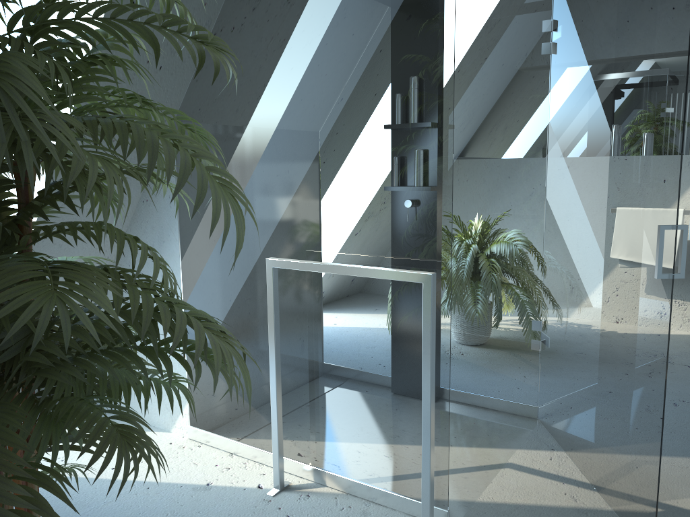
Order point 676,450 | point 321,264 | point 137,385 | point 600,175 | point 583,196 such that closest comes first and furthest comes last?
1. point 137,385
2. point 321,264
3. point 600,175
4. point 583,196
5. point 676,450

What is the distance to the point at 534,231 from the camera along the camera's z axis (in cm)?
267

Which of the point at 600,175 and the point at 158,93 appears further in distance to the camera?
the point at 158,93

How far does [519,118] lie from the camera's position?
2.64 metres

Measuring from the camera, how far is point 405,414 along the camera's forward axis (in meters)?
1.99

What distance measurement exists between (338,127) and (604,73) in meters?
0.93

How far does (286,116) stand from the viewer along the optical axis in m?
2.10

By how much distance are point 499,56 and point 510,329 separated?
1239 millimetres

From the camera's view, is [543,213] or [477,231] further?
[477,231]

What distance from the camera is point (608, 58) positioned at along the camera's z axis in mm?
2018

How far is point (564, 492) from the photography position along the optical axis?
84.8 inches

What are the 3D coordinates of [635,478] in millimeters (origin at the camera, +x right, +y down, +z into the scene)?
(914, 695, 1882)

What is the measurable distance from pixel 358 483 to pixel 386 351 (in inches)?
20.4

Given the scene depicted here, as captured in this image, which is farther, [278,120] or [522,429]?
[522,429]

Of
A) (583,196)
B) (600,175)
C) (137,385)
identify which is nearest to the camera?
(137,385)

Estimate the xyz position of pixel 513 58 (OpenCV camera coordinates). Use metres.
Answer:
(0.74, -0.88, 2.62)

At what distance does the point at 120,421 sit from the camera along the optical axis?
2.81 meters

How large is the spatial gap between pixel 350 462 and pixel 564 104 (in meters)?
1.62

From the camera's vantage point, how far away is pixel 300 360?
2208mm

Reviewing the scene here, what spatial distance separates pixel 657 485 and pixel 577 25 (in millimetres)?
1632

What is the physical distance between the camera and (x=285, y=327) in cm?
223

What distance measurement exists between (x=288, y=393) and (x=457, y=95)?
1.56m

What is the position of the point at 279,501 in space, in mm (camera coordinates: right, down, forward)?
(-233, 863, 2116)
